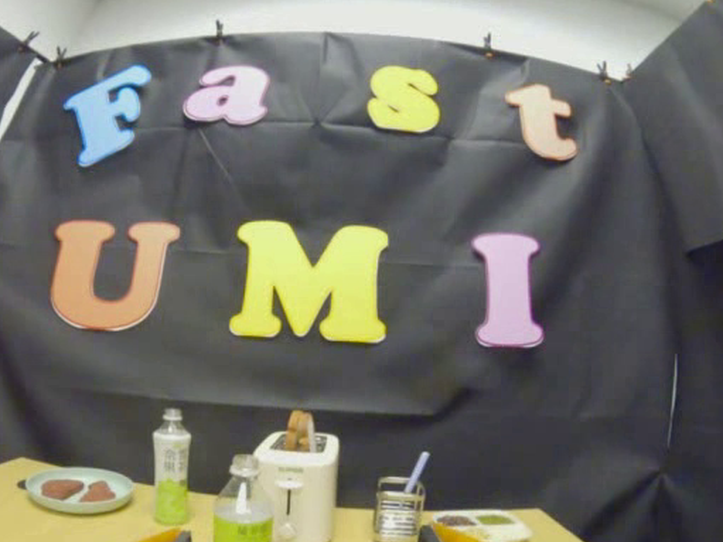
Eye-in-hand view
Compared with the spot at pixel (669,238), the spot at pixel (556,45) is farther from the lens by 31 centimeters.
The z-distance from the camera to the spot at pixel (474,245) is 100 centimeters.
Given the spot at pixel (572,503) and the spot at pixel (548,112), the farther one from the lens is the spot at pixel (548,112).
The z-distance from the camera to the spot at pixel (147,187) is 101 centimeters.
